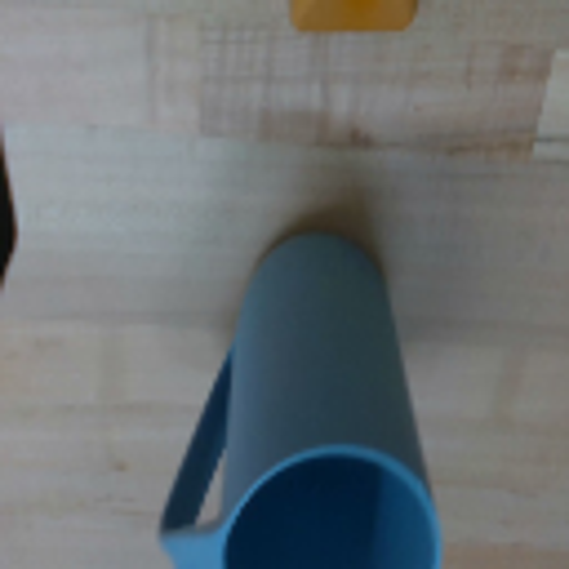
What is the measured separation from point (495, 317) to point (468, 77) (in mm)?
87

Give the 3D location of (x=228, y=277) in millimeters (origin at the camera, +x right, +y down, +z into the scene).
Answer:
(-26, -2, 248)

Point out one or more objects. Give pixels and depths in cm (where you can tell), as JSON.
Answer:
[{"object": "blue cup", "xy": [322, 424], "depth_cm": 16.6}, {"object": "toast", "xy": [353, 15]}]

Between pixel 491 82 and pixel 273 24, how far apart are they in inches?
3.44

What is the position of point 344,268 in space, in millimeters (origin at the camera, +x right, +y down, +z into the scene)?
(24, -4, 220)

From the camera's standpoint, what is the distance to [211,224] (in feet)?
0.782

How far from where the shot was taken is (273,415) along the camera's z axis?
17.5 centimetres

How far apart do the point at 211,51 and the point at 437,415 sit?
0.563 ft

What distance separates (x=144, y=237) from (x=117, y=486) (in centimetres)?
11.8

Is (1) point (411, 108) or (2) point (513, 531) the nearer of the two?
(1) point (411, 108)

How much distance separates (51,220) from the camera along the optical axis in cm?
23.5

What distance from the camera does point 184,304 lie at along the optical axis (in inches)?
9.95

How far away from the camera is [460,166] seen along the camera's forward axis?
23.1 cm

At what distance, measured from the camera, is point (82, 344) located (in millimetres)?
260

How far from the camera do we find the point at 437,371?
0.269m

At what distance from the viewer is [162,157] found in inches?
8.93
